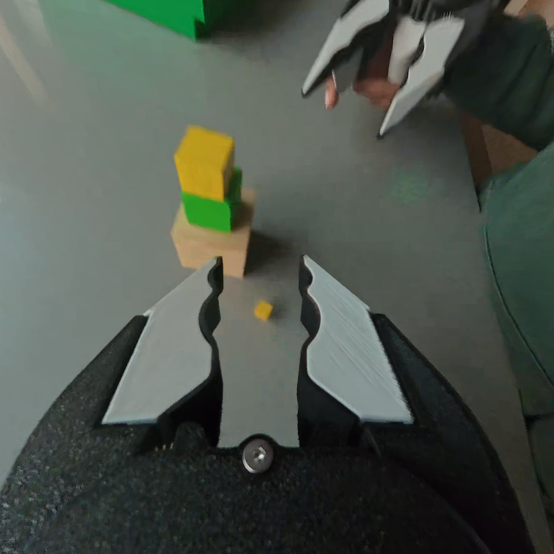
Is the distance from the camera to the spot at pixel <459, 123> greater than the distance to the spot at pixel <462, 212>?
Yes.
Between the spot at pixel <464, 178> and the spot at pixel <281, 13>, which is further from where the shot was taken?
The spot at pixel <281, 13>.
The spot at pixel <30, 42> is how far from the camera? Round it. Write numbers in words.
Thirty centimetres.
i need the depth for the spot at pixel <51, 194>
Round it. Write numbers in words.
Twenty-three centimetres.
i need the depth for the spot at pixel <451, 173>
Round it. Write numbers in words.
Thirty-three centimetres.
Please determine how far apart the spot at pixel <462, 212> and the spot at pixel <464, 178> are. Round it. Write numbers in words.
Five centimetres.
